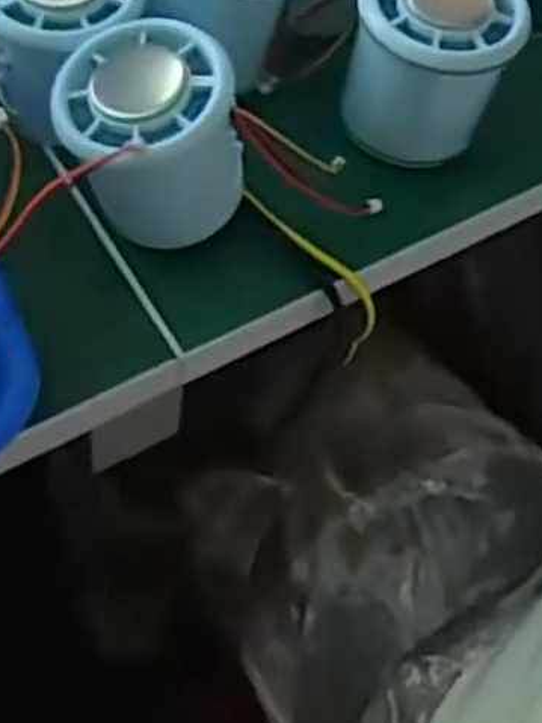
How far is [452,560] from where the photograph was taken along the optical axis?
1.569ft

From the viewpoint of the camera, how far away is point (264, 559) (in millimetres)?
524

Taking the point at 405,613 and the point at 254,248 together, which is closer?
the point at 254,248

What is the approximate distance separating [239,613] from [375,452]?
111 millimetres

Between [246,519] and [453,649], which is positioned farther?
[246,519]

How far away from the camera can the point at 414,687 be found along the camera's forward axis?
455 millimetres

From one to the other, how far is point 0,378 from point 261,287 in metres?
0.098

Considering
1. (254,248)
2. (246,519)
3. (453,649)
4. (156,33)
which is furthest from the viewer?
(246,519)

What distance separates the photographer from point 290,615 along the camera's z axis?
50.5cm

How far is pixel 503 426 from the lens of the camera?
0.564 meters

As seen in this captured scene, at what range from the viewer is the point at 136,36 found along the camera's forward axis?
0.313 metres

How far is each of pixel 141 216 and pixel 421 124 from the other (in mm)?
103

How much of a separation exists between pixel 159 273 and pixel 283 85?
3.96 inches

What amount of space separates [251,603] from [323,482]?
76 millimetres

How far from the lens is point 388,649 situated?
1.537 feet

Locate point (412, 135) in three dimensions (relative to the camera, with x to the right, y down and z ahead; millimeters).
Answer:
(50, -80, 361)

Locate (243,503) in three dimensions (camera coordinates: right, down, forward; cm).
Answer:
(-1.5, 7.3, 53.2)

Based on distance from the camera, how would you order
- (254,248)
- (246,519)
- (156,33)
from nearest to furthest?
(156,33)
(254,248)
(246,519)

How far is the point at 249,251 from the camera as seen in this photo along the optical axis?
350 millimetres

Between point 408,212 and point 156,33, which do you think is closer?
point 156,33

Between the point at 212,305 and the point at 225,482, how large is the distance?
8.52 inches

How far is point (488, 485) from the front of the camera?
20.27 inches

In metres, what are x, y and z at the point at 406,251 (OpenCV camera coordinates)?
(0.048, -0.039, 0.364)
